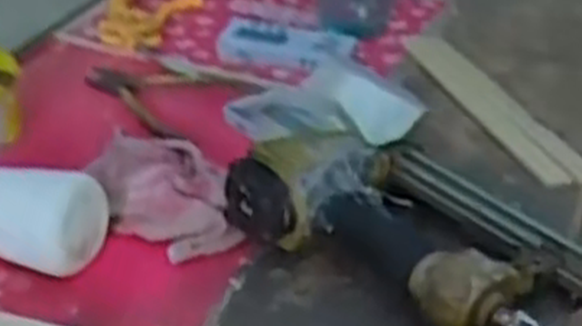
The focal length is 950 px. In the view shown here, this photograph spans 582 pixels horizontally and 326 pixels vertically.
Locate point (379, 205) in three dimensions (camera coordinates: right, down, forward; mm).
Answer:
(58, 28, 619)

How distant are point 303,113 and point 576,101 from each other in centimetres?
28.1

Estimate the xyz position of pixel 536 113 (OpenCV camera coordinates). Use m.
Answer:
(0.213, -0.043, 0.811)

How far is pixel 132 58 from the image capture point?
0.86 meters

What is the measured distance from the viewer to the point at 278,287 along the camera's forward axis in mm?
609

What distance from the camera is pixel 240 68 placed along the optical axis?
86.9 cm

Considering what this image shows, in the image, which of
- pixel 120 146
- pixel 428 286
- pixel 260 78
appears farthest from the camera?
pixel 260 78

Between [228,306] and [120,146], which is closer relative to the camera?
[228,306]

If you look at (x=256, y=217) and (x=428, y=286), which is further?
(x=256, y=217)

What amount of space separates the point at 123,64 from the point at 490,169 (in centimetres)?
34.3

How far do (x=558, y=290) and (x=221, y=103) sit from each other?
0.32m

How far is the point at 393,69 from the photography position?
896mm

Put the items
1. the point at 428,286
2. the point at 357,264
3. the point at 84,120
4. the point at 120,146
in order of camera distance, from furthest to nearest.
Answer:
the point at 84,120 > the point at 120,146 > the point at 357,264 > the point at 428,286

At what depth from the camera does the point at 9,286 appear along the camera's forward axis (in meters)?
0.61

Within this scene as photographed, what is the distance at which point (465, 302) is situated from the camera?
53.4 centimetres

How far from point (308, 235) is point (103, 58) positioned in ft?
1.13

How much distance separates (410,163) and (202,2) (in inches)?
15.04

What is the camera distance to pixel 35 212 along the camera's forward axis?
596 mm

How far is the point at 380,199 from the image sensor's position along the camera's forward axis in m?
0.63

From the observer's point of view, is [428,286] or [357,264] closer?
[428,286]

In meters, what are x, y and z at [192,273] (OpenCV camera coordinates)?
(-0.063, 0.071, 0.614)

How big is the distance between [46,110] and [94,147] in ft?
0.24

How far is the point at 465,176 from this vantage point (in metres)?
0.67
